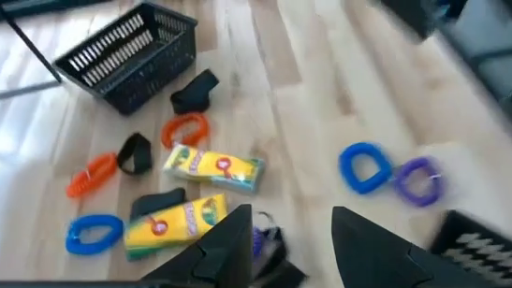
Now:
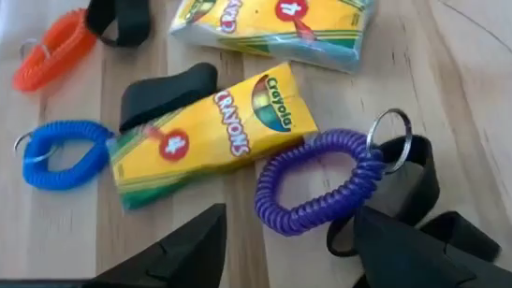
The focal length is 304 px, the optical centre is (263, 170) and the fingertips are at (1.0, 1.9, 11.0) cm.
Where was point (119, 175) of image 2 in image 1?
[128, 243]
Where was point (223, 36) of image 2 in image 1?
[190, 175]
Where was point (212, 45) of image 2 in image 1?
[184, 177]
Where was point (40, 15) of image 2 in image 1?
[82, 152]
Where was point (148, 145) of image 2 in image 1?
[146, 226]
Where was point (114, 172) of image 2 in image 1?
[125, 240]
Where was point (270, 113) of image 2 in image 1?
[209, 217]
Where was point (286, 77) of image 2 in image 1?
[221, 199]
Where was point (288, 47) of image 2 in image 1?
[221, 181]
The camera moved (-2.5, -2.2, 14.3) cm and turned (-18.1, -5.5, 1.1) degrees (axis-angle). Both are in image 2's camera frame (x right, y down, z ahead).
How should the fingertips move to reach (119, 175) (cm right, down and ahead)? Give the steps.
In image 1: (128, 243)
Lens distortion: small
Corrected for the turn = (128, 243) rotated by (18.1, 5.5, -1.1) degrees = (165, 147)
Parallax in x = 165 - 119 = 46 px
Pixels from centre = 165 - 263 = -98 px
Depth = (focal length * move right - pixels from centre * move ahead) / parallax = (304 * (-2.5) - (-98) * 14.3) / 46 = (-760 - (-1401.4)) / 46 = 641.4 / 46 = 13.9 cm
Right of the camera = (x - centre x) * depth / focal length = (119 - 263) * 13.9 / 304 = -6.6 cm
Down from the camera = (y - centre y) * depth / focal length = (175 - 170) * 13.9 / 304 = 0.2 cm
From the fingertips = (right, down, depth) - fingertips = (-6.6, 0.2, 13.9) - (1.0, 1.9, 11.0) = (-7.6, -1.7, 2.9) cm
Would closing now pinch that exact spot? no
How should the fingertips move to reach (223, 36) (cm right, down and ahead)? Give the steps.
In image 1: (190, 175)
Lens distortion: small
Corrected for the turn = (190, 175) rotated by (18.1, 5.5, -1.1) degrees = (217, 78)
Parallax in y = 78 - 36 = 42 px
Pixels from centre = 78 - 170 = -92 px
Depth = (focal length * move down - pixels from centre * move ahead) / parallax = (304 * (-2.2) - (-92) * 14.3) / 42 = (-668.8 - (-1315.6)) / 42 = 646.8 / 42 = 15.4 cm
Right of the camera = (x - centre x) * depth / focal length = (223 - 263) * 15.4 / 304 = -2.0 cm
Down from the camera = (y - centre y) * depth / focal length = (36 - 170) * 15.4 / 304 = -6.8 cm
From the fingertips = (right, down, depth) - fingertips = (-2.0, -6.8, 15.4) - (1.0, 1.9, 11.0) = (-3.0, -8.7, 4.4) cm
Would closing now pinch that exact spot? no
